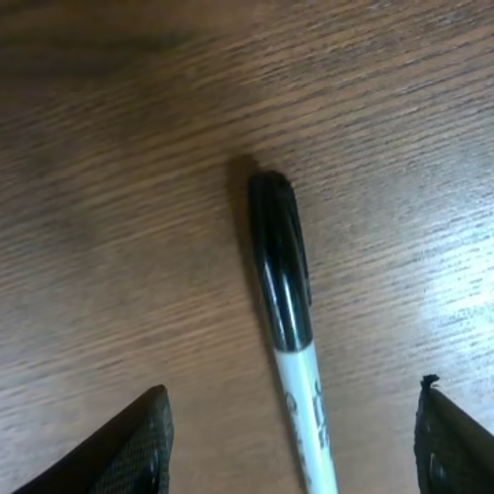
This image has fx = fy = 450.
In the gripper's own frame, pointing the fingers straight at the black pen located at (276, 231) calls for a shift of 0.5cm to the left and 2.6cm up.
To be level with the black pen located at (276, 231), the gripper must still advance 3.6cm.
